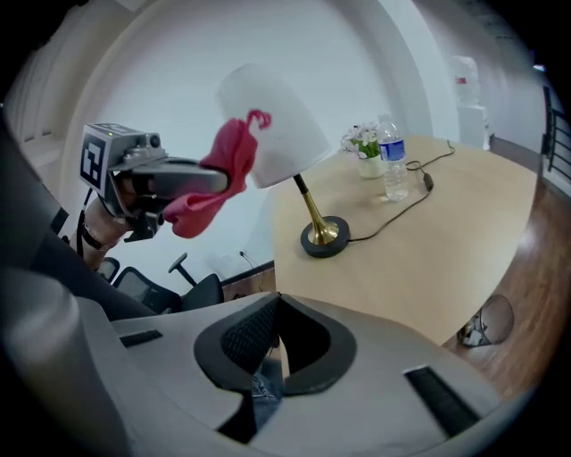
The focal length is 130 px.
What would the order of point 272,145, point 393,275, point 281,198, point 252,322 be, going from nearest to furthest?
point 252,322 → point 272,145 → point 393,275 → point 281,198

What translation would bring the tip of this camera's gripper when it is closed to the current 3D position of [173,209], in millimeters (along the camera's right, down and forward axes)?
(-97, -70, 1)

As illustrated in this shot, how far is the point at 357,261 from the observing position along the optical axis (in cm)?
25.6

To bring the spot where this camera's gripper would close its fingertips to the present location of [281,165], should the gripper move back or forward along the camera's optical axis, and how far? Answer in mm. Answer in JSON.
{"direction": "forward", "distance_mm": 72}

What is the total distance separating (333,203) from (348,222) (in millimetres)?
121

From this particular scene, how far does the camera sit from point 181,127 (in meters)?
0.692

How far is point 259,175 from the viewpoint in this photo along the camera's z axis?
198mm

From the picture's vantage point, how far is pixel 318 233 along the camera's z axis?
321mm

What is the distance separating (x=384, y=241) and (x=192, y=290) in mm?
1381

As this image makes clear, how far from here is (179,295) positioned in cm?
95.1

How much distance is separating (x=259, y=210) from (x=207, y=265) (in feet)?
2.830

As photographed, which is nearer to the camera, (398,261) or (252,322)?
(252,322)

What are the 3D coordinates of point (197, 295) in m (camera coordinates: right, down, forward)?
(-0.686, 0.556, 0.922)

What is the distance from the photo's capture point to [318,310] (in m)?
0.078

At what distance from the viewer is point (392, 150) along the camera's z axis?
23.4 centimetres

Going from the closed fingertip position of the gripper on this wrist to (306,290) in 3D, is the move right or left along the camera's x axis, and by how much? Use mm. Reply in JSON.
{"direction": "right", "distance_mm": 59}

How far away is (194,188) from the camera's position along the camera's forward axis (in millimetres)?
118

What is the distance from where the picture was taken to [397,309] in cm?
15.3

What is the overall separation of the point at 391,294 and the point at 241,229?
109.3cm

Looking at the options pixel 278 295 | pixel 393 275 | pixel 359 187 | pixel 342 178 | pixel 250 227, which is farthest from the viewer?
pixel 250 227

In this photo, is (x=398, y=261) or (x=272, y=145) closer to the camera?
(x=272, y=145)

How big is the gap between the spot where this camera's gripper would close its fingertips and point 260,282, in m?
1.326

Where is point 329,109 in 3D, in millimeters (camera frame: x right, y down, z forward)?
(315, -783, 695)

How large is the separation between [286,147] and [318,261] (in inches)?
9.84

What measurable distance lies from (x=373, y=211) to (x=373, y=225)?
0.053 metres

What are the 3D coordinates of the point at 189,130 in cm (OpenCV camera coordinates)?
(-65.3, -68.5, 71.8)

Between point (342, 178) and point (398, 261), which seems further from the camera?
point (342, 178)
